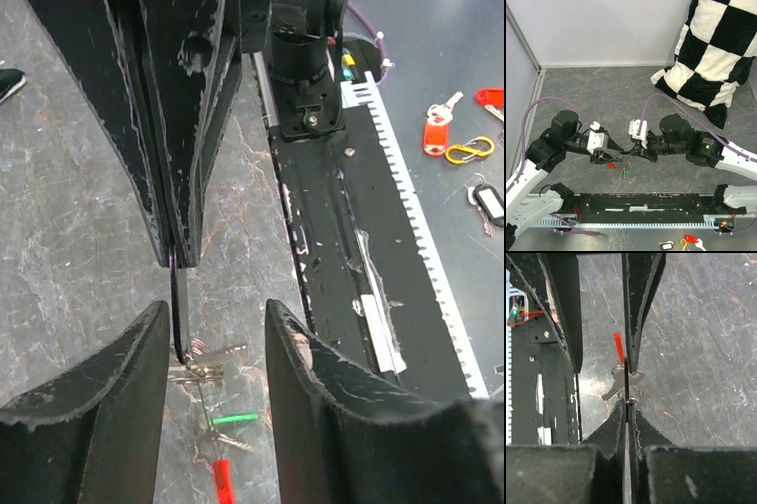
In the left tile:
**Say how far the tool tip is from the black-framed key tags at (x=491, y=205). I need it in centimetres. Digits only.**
38.6

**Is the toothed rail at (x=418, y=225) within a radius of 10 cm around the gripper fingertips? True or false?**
false

